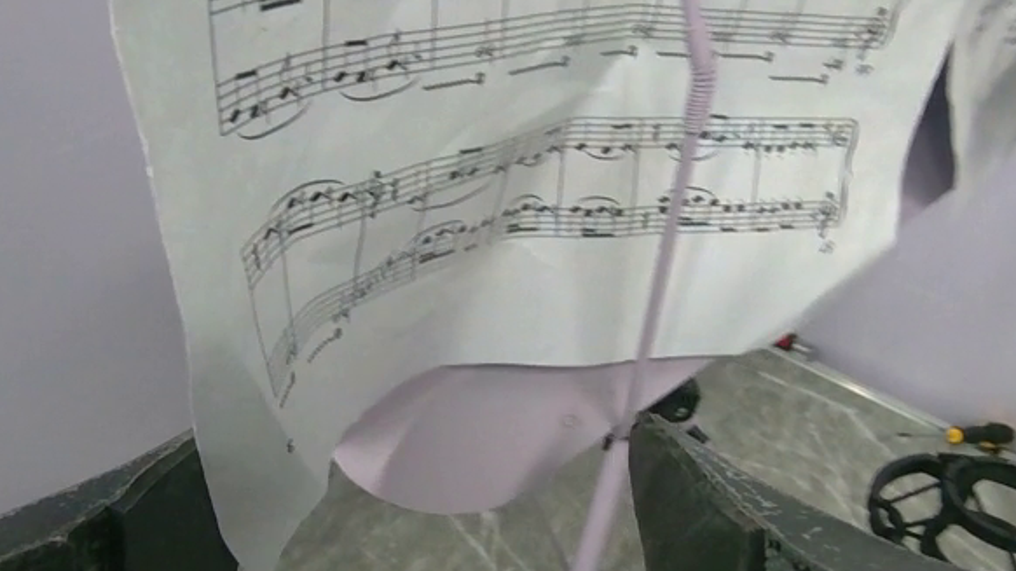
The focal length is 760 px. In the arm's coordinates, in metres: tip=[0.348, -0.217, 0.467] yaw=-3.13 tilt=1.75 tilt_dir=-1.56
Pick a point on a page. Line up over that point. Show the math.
Page: pixel (405, 79)
Where the gripper would land: below the picture
Offset right in the picture ≈ -0.008 m
Offset up in the picture ≈ 0.017 m
Picture right, in the arm's axes = (cos(yaw), sin(yaw)) = (cos(-3.13), sin(-3.13)) = (-1.000, -0.012)
Picture up, in the arm's axes = (-sin(yaw), cos(yaw)) = (0.012, -1.000)
Move = offset right * picture right + offset up * picture up = -0.008 * (-1.000, -0.012) + 0.017 * (0.012, -1.000) = (0.008, -0.017) m
New position = tip + move = (0.348, -0.217) + (0.008, -0.017) = (0.356, -0.234) m
Length of the move = sqrt(0.008^2 + (-0.017)^2) = 0.019 m
Lined up to begin with (within 0.02 m)? 0.019 < 0.02, so yes
